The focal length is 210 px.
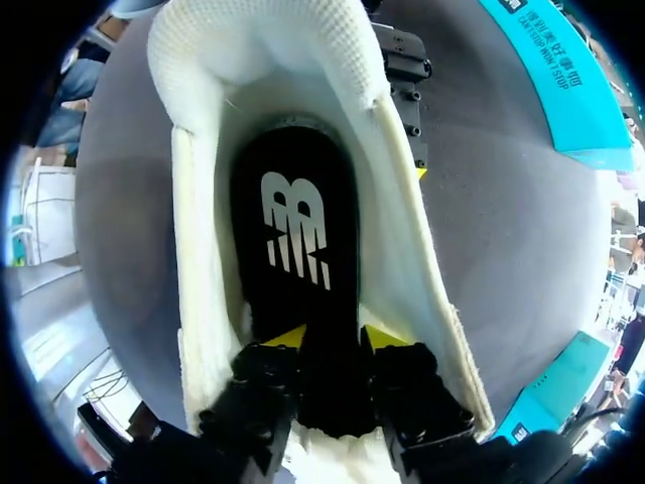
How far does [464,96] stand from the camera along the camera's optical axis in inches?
4.97

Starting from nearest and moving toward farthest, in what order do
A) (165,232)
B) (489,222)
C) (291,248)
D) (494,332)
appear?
1. (291,248)
2. (165,232)
3. (489,222)
4. (494,332)

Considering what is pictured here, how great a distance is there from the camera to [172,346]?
0.467 ft

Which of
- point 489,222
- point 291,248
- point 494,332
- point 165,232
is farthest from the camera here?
point 494,332

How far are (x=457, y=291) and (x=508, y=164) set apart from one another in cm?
13.2

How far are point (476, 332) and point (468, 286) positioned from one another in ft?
0.188

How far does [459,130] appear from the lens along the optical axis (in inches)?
5.19

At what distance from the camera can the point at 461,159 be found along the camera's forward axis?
0.447 ft

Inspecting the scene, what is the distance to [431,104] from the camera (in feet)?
0.416

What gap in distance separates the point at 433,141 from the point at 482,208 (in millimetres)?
68

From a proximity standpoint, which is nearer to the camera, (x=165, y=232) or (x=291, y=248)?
(x=291, y=248)

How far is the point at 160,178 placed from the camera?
0.118 meters

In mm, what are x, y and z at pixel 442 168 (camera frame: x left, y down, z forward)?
(-79, -59, 136)

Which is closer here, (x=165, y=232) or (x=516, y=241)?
(x=165, y=232)

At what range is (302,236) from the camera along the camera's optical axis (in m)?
0.096

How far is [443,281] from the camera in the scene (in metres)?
0.152

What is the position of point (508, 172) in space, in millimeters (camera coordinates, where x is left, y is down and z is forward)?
(-161, -71, 141)

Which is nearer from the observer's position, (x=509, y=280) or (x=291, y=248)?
(x=291, y=248)

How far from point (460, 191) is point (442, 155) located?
0.099 ft

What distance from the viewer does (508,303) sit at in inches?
6.47

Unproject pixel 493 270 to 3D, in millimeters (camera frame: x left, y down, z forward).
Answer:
(-143, 21, 155)

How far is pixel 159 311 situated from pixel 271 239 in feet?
0.487

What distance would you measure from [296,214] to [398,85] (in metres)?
0.083
